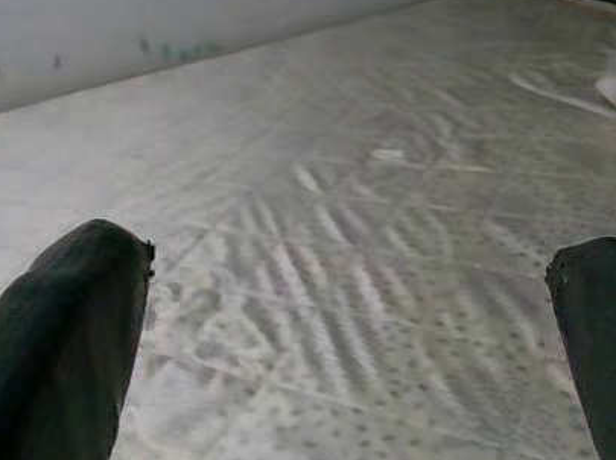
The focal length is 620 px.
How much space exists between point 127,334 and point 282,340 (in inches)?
18.47

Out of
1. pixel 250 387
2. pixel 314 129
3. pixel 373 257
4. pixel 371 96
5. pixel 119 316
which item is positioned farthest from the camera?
pixel 371 96

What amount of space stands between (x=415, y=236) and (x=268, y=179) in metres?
0.244

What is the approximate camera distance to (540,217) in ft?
2.125

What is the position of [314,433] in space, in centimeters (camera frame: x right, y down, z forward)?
(0.4, 15.1, 46.2)

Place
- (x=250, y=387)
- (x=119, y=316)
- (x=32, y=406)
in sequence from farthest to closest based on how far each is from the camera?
(x=250, y=387)
(x=119, y=316)
(x=32, y=406)

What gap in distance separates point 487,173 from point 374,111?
266mm

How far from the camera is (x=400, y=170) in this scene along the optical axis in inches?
30.74

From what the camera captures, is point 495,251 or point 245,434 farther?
point 495,251

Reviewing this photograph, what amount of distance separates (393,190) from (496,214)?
13.0cm

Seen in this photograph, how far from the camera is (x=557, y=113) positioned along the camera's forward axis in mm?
852

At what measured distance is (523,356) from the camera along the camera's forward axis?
492mm

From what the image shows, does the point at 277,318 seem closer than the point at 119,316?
No

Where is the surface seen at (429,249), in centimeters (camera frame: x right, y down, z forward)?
(12.2, 2.0, 63.1)

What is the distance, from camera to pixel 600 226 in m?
0.619

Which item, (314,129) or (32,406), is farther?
(314,129)

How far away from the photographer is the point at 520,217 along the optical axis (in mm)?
653

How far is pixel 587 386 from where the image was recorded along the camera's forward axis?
95 mm

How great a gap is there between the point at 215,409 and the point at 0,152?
78.8 cm

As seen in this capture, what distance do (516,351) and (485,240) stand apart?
0.158 meters

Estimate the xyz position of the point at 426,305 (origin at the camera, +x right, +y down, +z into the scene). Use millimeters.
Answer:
(106, 68, 560)

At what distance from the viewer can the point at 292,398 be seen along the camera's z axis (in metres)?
0.494

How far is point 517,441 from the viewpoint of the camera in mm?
429
